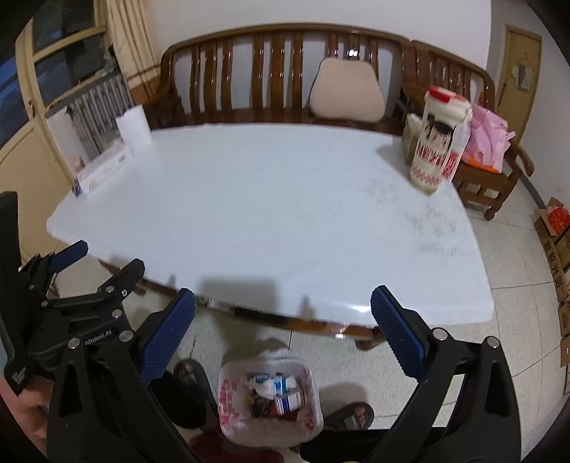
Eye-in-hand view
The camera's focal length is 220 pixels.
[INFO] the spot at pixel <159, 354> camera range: 6.5 cm
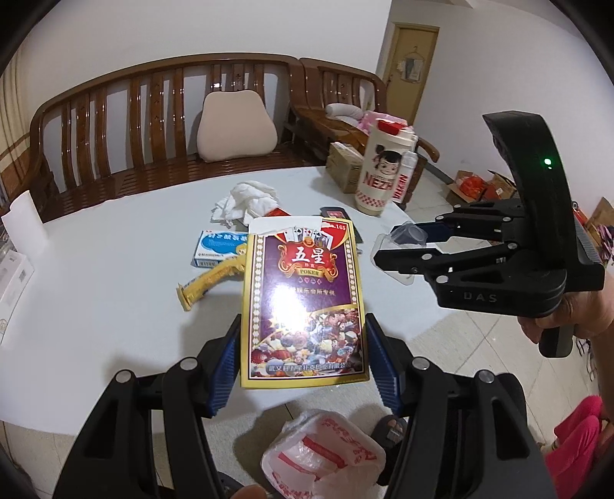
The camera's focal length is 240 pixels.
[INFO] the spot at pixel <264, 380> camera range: 8.4 cm
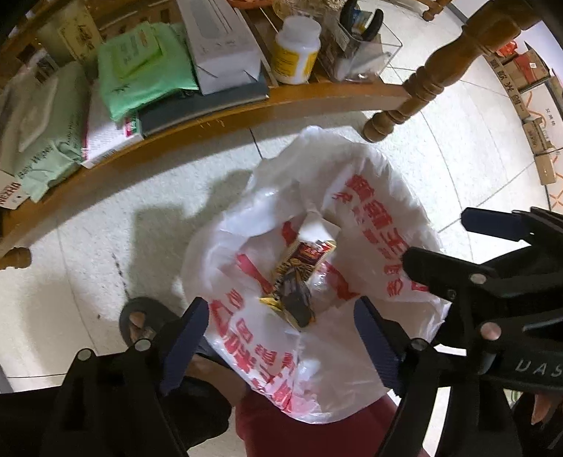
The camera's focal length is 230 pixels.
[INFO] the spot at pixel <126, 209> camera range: 36.0 cm
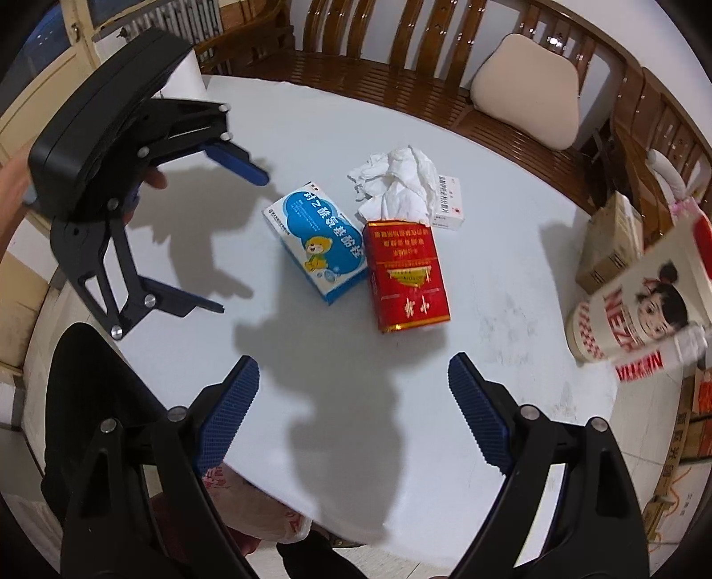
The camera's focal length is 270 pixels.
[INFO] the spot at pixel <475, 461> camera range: 18.0 cm
